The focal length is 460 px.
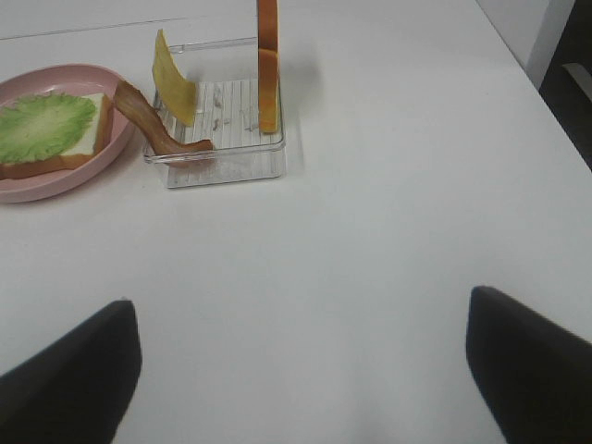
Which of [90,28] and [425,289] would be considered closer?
[425,289]

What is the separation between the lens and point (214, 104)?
21.51 inches

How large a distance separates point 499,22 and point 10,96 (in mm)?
615

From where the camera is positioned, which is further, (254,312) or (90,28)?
(90,28)

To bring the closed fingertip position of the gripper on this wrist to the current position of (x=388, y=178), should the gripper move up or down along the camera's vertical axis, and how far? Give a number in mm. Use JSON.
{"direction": "up", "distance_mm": 57}

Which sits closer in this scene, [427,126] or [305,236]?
[305,236]

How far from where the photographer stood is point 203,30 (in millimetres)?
653

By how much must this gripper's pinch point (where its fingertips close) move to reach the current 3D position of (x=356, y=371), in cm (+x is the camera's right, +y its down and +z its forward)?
(4.3, 8.9, 21.4)

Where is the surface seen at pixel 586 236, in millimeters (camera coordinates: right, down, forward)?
(245, 27, 394)

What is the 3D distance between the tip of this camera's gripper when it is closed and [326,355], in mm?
239

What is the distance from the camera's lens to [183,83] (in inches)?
21.36

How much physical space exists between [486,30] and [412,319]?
42.4 centimetres

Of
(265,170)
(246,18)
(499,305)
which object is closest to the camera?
(499,305)

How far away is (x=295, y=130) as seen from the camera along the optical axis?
0.506 metres

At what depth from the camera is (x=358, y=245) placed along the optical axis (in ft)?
1.325

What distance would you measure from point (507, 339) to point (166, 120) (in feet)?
1.489

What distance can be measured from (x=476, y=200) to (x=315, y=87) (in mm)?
234

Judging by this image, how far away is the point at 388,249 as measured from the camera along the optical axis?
399 mm

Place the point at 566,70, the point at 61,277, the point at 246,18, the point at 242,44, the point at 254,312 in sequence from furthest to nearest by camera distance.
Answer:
the point at 566,70 → the point at 246,18 → the point at 242,44 → the point at 61,277 → the point at 254,312

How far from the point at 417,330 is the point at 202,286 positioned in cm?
17.8

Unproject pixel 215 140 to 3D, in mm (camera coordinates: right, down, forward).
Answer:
(-89, -71, 505)

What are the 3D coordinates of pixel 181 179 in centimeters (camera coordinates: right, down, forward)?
(-11.4, -2.5, 46.3)

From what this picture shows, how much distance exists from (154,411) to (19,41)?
0.590m

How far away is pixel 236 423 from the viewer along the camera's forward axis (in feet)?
1.046

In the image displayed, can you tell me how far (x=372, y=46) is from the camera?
1.955ft

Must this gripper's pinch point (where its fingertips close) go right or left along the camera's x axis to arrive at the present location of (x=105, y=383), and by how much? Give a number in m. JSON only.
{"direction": "left", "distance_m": 0.041}

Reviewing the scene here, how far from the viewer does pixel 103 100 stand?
53.3 cm
